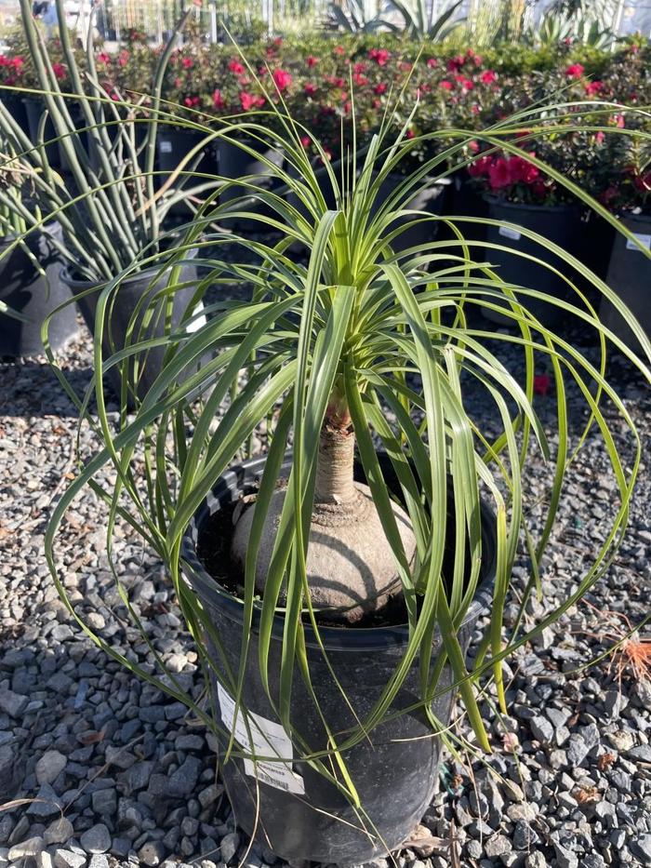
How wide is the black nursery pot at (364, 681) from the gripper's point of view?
24.0 centimetres
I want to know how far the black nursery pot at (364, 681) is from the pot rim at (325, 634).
6.8 centimetres
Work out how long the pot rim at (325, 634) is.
25.5 centimetres
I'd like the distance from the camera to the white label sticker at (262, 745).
92.9 centimetres
